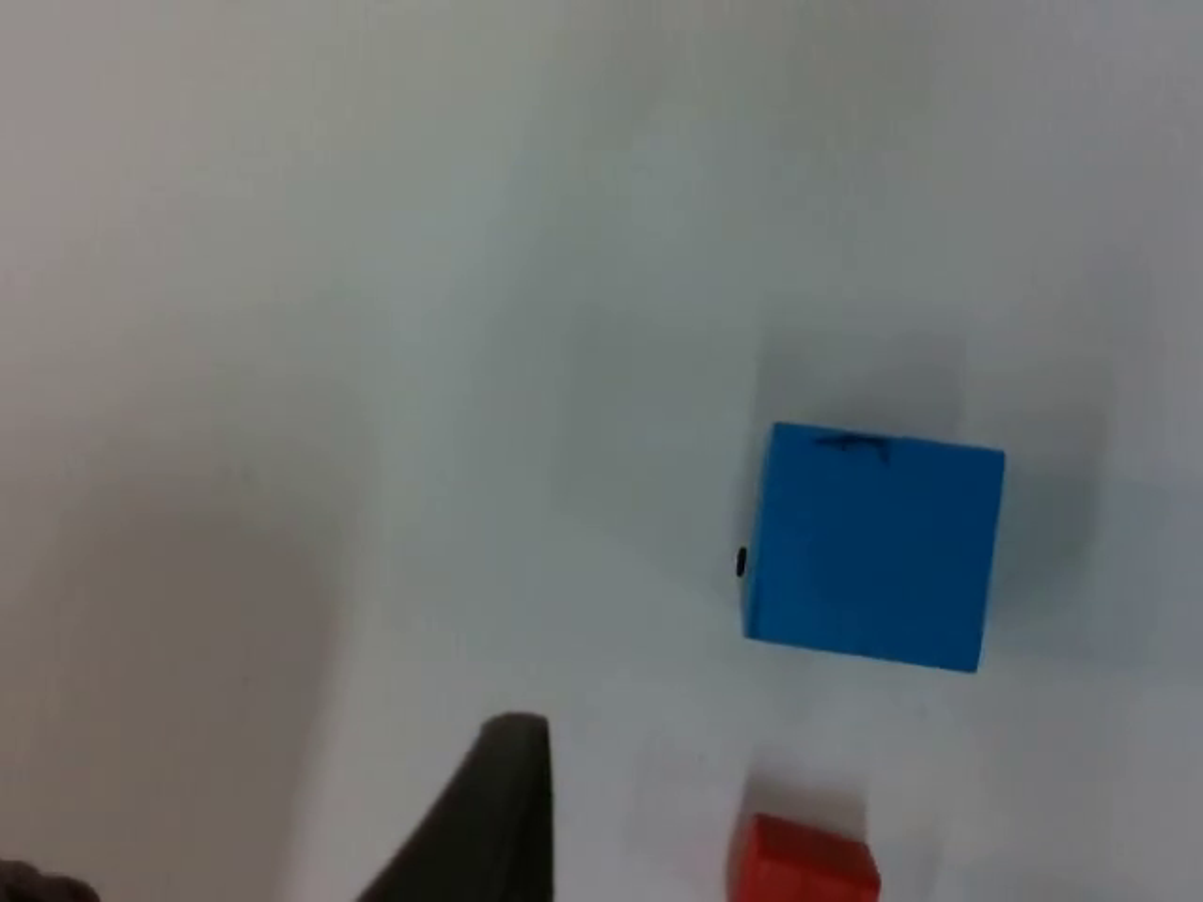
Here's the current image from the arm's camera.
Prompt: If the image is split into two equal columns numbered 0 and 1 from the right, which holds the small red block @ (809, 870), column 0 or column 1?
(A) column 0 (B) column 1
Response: (A) column 0

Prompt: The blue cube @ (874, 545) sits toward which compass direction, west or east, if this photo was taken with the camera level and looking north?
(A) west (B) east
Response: (B) east

